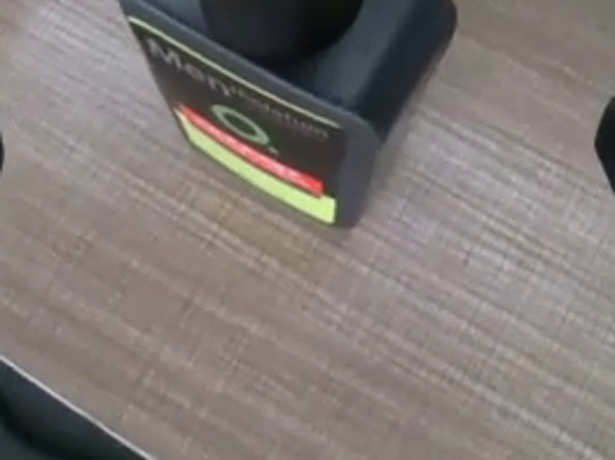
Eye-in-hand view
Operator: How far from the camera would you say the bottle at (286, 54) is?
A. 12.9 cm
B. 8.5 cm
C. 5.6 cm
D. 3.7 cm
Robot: A
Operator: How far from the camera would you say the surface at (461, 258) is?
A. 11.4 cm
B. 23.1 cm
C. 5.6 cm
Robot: B
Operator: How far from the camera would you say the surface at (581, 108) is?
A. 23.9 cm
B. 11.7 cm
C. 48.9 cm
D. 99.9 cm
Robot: A
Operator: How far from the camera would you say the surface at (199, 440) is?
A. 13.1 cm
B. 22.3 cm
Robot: B
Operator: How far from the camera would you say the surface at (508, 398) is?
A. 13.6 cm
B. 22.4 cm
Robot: B
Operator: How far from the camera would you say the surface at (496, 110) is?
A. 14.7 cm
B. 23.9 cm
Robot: B
